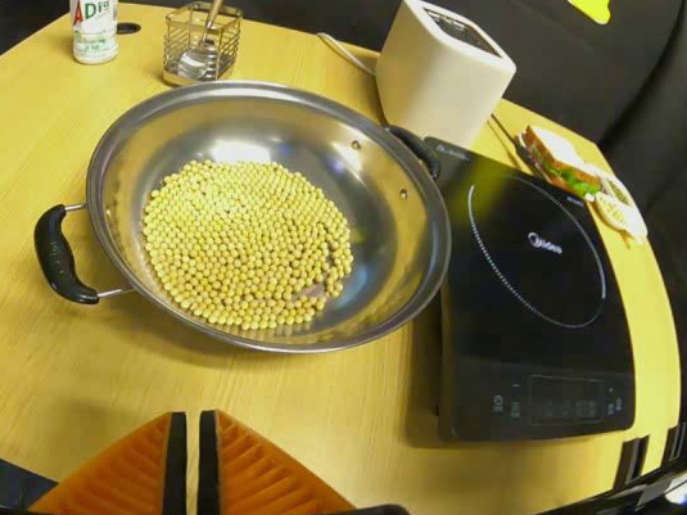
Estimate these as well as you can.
Depth to the black induction cooktop at 533,272, please. Don't guess: give "not visible" if it isn't shown.
About 368 millimeters.
How far back from the white toaster at 443,67 is the surface at 301,68 along the optical axis? Don't guess: give "not visible" if it isn't shown.
About 150 millimeters.
What's the z-distance of the wide steel pot at 385,183 from the camera? Don't guess: give "not visible" if it isn't shown.
About 356 millimeters.
How far away does the surface at 292,181 sit from the point where this was shot?
About 365 millimeters.
Is the surface at 389,439 farther from the camera than the small bottle? Don't guess: give "not visible" if it isn't shown.
No.
